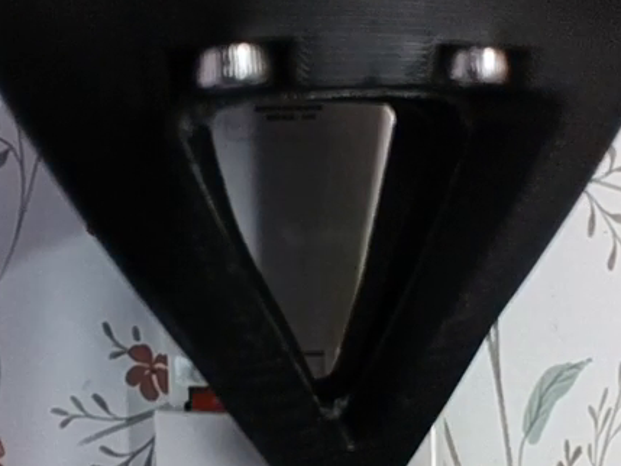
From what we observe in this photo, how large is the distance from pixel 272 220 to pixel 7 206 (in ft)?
0.225

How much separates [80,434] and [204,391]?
0.037 metres

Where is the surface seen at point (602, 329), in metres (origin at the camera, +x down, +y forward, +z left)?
(0.024, 0.115, -0.078)

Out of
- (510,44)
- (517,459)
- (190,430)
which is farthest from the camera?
(517,459)

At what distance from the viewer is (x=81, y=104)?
0.105 feet

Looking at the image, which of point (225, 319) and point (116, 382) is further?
point (116, 382)

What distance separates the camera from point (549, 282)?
0.380 feet

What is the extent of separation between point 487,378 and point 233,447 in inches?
2.45

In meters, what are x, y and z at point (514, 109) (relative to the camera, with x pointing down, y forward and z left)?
(-0.012, 0.044, -0.019)

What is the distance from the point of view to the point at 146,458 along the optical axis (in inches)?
3.86

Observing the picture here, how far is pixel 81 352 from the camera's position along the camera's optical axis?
0.334ft

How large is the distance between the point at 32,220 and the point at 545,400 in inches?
5.28

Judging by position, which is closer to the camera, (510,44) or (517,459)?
(510,44)

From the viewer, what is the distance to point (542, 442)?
4.19 inches

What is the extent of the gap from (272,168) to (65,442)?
0.256 feet

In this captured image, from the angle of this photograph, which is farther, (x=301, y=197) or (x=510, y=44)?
(x=301, y=197)

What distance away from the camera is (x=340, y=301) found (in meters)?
0.096

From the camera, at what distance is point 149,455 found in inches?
3.87

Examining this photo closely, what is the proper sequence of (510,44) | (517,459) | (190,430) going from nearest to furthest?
(510,44) < (190,430) < (517,459)

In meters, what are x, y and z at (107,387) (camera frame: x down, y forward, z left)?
(0.034, 0.101, 0.046)

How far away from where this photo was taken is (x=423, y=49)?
36 millimetres

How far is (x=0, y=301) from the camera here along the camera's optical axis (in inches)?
4.03
